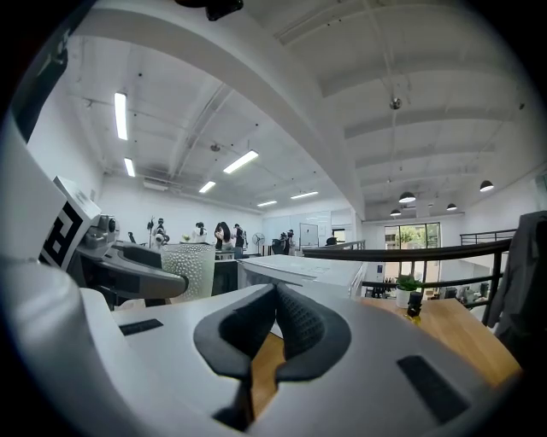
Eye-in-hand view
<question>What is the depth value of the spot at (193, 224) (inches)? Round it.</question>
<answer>203 in</answer>
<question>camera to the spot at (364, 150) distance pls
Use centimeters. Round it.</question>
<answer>318 cm</answer>
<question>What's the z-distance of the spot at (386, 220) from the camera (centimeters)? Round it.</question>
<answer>504 cm</answer>
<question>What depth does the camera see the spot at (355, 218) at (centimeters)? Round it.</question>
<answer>496 cm</answer>
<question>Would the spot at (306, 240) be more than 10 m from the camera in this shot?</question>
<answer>No</answer>
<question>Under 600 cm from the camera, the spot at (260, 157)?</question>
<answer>Yes</answer>
